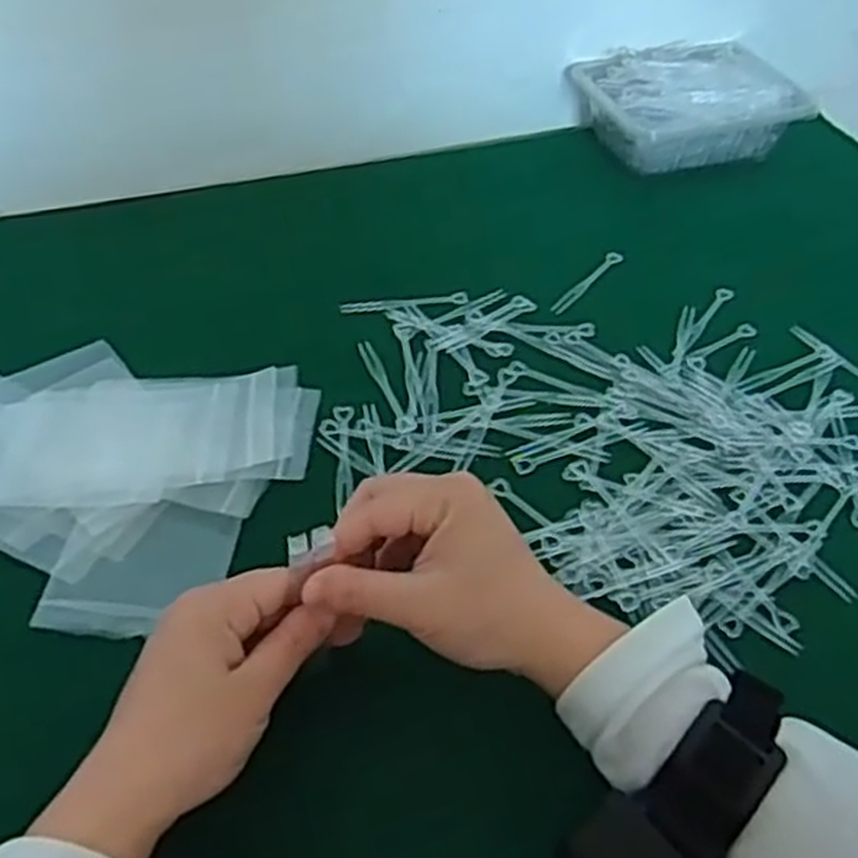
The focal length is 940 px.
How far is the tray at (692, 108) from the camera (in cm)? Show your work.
Opposite edges: (585, 121), (800, 87)
True size ≈ 18.6 cm
Size in the image = √((800 - 585)² + (121 - 87)²) = 218 px
Depth = focal length × true size / size in the image = 940 × 18.6 / 218 = 80.2 cm
